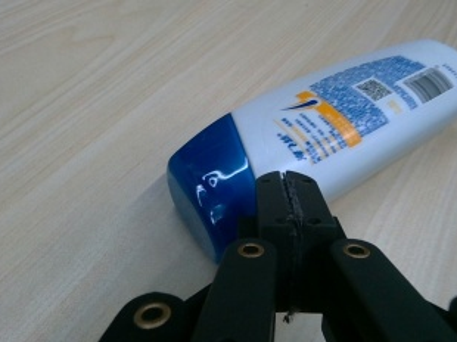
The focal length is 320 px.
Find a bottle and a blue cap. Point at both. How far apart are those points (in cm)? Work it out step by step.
Bottle: pixel (332, 126), depth ≈ 12.9 cm
Blue cap: pixel (210, 173), depth ≈ 11.3 cm
Difference across the image ≈ 5.1 cm
Depth difference = 12.9 - 11.3 = 1.6 cm
Distance = √(difference across the image² + depth difference²) = √(5.1² + 1.6²) = 5.3 cm
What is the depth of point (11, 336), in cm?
10.9
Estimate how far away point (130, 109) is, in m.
0.164
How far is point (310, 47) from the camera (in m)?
0.212
